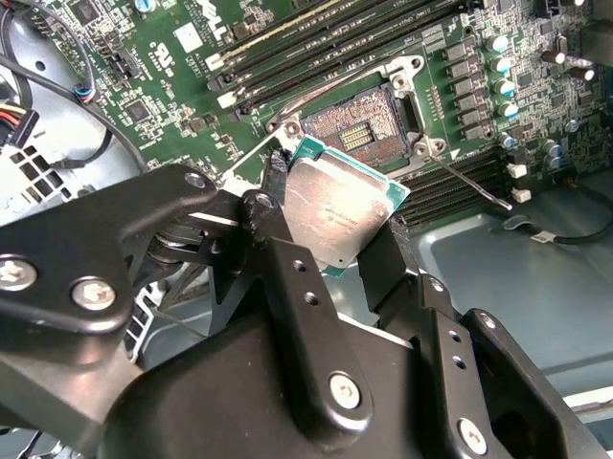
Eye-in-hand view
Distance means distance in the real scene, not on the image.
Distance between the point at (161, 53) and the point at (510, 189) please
242 mm.
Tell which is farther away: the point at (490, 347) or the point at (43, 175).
The point at (43, 175).
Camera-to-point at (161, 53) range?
222 mm.
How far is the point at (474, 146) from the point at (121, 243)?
236 mm.
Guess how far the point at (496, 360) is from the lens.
98 mm.
